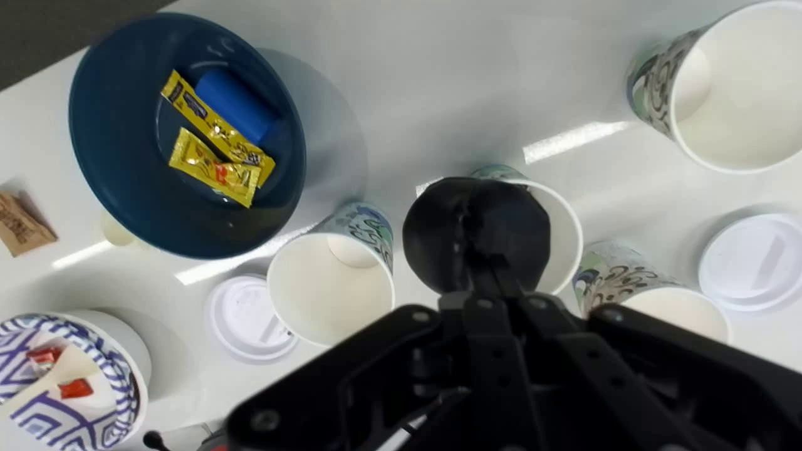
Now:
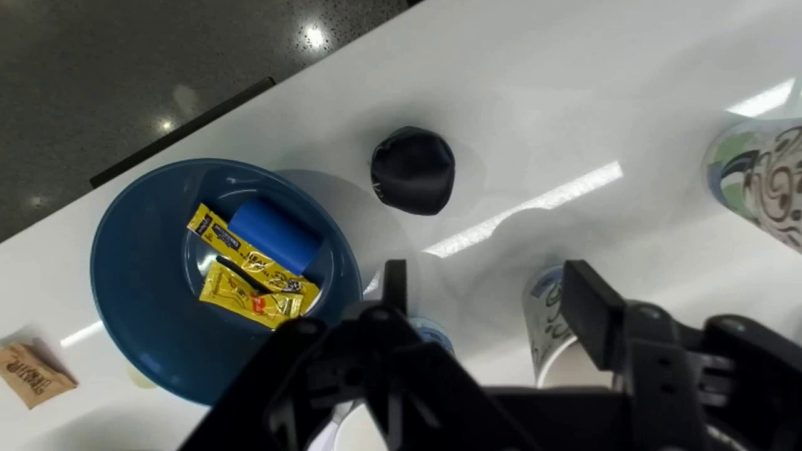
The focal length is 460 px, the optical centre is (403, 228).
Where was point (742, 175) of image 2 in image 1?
[644, 77]
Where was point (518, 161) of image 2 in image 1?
[461, 60]
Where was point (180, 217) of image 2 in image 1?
[155, 77]
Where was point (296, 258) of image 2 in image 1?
[256, 130]
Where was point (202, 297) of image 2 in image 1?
[171, 162]
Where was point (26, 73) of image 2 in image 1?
out of view
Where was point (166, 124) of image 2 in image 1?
hidden
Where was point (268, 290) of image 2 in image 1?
[230, 160]
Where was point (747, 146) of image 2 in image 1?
[654, 52]
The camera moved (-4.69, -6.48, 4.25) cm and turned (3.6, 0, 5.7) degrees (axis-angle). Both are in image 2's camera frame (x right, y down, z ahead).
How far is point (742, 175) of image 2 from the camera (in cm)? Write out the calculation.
Same point in image 1: (644, 77)
Lens distortion: small
Corrected for the turn = (644, 77) rotated by (-3.6, 0, -5.7) degrees = (625, 86)
Disparity in x = 625 - 742 = -117 px
Pixels from centre = 625 - 403 = 222 px
Depth = (focal length × move right - pixels from centre × move ahead) / disparity = (460 × (-4.69) - 222 × 4.25) / (-117) = (-2157.4 - 943.5) / (-117) = -3100.9 / (-117) = 26.5 cm
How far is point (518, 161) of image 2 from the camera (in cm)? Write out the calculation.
Same point in image 1: (461, 60)
Lens distortion: small
Corrected for the turn = (461, 60) rotated by (-3.6, 0, -5.7) degrees = (445, 87)
Disparity in y = 87 - 161 = -74 px
Pixels from centre = 87 - 228 = -141 px
Depth = (focal length × move down - pixels from centre × move ahead) / disparity = (460 × (-6.48) - (-141) × 4.25) / (-74) = (-2980.8 - (-599.25)) / (-74) = -2381.55 / (-74) = 32.2 cm
